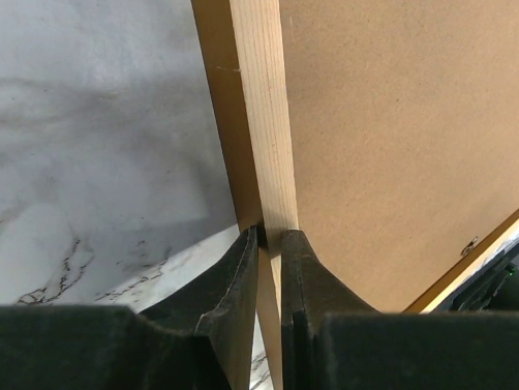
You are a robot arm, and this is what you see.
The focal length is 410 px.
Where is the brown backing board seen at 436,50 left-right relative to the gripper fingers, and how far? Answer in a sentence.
For the fingers to line up with the brown backing board seen at 436,50, the hand should shift 7.1 cm to the right.
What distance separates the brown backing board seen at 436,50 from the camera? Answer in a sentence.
The depth of the brown backing board seen at 436,50 is 17.8 cm.
